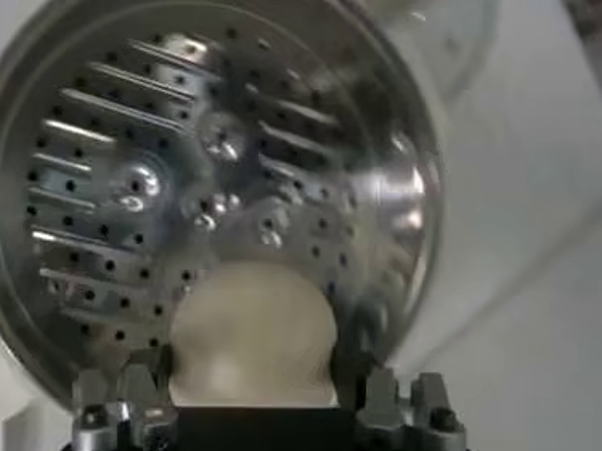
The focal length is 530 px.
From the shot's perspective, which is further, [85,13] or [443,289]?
[443,289]

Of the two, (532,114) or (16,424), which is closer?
(16,424)

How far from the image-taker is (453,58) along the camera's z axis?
0.60 metres

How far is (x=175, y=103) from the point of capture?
348 millimetres

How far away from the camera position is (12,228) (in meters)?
0.30

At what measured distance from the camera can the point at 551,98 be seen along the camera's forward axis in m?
0.65

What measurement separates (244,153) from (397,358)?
0.34 m

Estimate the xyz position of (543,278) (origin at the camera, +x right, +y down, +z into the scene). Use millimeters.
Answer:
(283, 63, 667)

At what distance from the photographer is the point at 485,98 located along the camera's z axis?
0.62m

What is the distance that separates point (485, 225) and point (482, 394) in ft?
0.61

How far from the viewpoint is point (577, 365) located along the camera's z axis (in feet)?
1.88

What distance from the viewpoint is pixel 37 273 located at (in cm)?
30.9

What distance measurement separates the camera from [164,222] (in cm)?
34.9

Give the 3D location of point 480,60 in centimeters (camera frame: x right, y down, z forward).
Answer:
(19.4, -18.1, 61.1)

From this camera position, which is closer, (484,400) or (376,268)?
(376,268)

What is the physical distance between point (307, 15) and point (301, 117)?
0.07 m

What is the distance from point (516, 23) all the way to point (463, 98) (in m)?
0.11

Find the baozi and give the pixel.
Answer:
[252,329]
